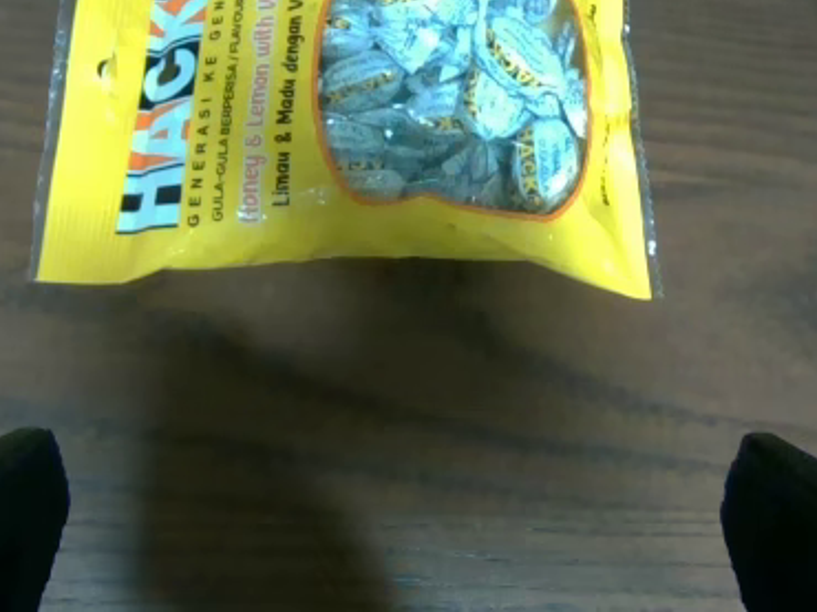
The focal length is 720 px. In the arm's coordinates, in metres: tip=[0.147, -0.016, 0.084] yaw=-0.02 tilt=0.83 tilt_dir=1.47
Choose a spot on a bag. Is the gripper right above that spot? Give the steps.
Bag: at (327, 102)
Where the gripper would land: (350, 480)
Offset right in the picture ~ -0.010 m
Offset up in the picture ~ 0.091 m
Picture right, in the arm's axes = (cos(yaw), sin(yaw)) = (cos(-0.02), sin(-0.02)) = (1.000, -0.020)
Picture up, in the arm's axes = (-sin(yaw), cos(yaw)) = (0.020, 1.000)
Move = offset right * picture right + offset up * picture up = -0.010 * (1.000, -0.020) + 0.091 * (0.020, 1.000) = (-0.008, 0.091) m
Goal = tip + move = (0.147, -0.016) + (-0.008, 0.091) = (0.139, 0.075) m
Length of the move = sqrt((-0.008)**2 + 0.091**2) = 0.091 m
Lined up (within 0.02 m)? 0.091 >= 0.02, so no
